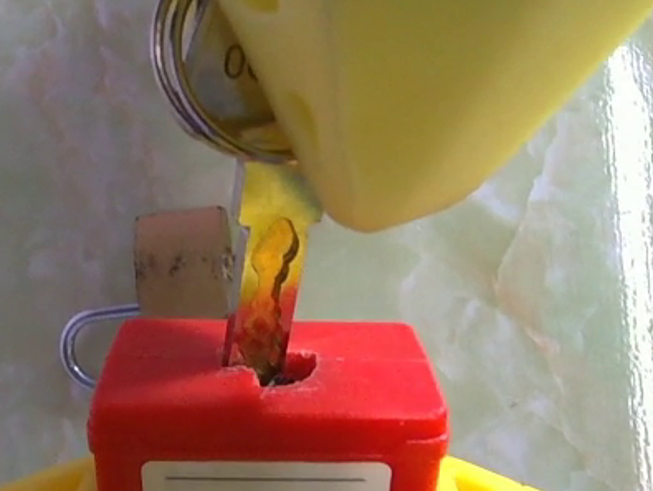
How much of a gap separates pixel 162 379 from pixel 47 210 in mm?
257

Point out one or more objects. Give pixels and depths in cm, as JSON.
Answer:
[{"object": "key blade", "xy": [263, 283], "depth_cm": 7.3}, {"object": "red padlock", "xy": [268, 478], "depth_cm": 6.8}]

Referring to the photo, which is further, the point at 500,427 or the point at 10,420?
the point at 10,420

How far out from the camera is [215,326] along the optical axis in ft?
0.264

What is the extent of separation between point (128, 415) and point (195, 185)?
23.2 cm

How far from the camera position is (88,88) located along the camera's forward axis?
30.2 cm

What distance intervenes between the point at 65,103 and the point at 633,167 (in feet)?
0.824

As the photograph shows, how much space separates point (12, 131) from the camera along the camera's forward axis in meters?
0.305

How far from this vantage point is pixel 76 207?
295 millimetres

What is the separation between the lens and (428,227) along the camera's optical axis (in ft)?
0.897

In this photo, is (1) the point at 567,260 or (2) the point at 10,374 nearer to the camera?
(1) the point at 567,260

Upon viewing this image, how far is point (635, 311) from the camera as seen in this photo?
26.0cm

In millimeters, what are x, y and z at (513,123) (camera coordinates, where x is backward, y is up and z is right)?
(-55, 10, 15)

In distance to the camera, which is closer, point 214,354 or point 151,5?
point 214,354

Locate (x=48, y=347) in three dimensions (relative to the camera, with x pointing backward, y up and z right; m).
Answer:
(-0.288, -0.047, -0.128)

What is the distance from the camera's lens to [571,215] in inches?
10.51

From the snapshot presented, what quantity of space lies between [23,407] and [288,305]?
0.854 feet

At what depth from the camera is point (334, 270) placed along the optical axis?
27.6 centimetres
